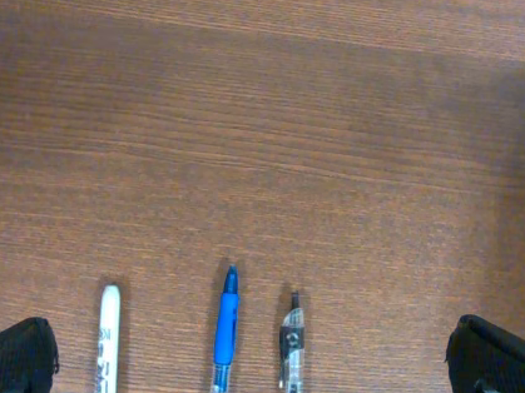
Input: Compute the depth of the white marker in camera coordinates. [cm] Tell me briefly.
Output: That's 24.4cm.
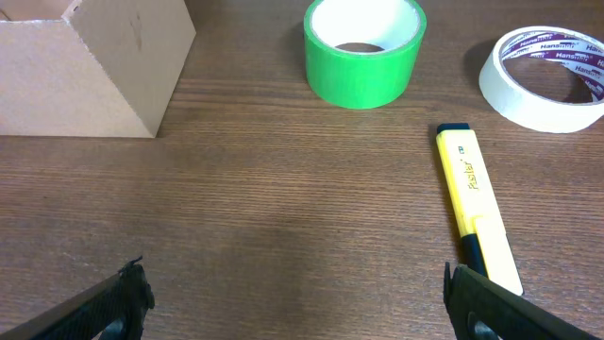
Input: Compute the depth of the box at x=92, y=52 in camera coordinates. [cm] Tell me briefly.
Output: That's 17.3cm.
